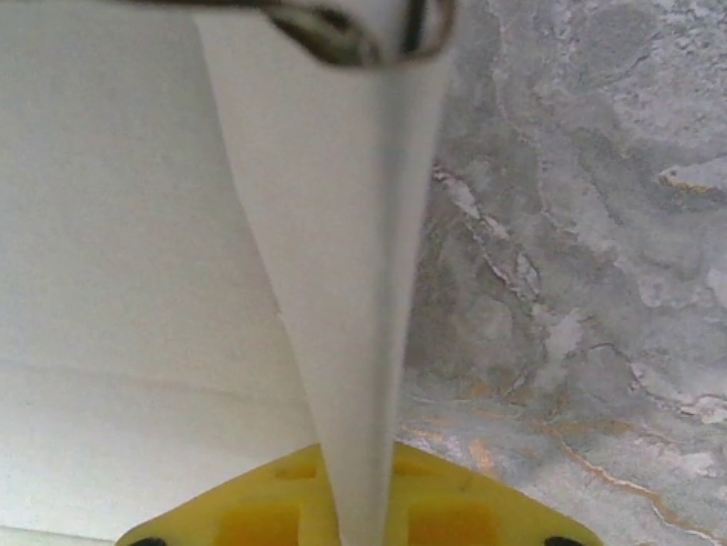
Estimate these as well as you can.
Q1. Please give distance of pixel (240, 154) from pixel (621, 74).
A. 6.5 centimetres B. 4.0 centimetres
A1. A.

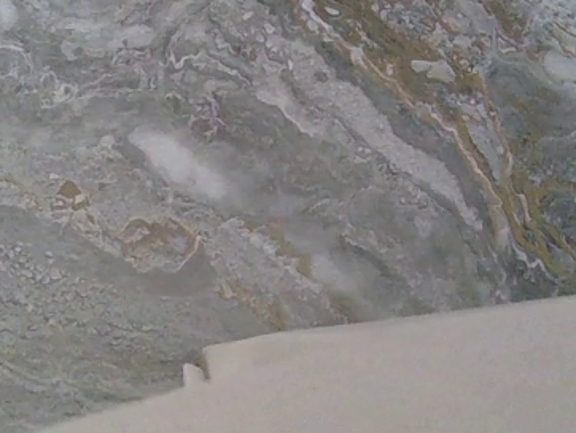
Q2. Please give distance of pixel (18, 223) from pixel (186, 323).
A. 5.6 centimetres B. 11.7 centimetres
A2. A.

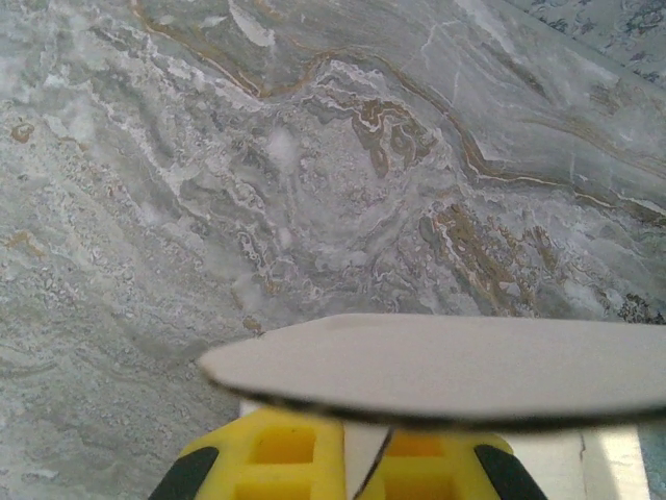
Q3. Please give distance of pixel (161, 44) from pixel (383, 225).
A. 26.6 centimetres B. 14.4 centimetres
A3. B.

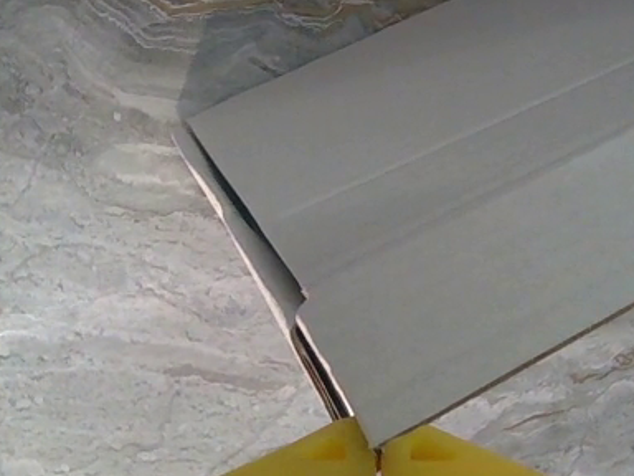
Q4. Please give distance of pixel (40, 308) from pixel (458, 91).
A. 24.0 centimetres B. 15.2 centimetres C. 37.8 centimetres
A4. B.

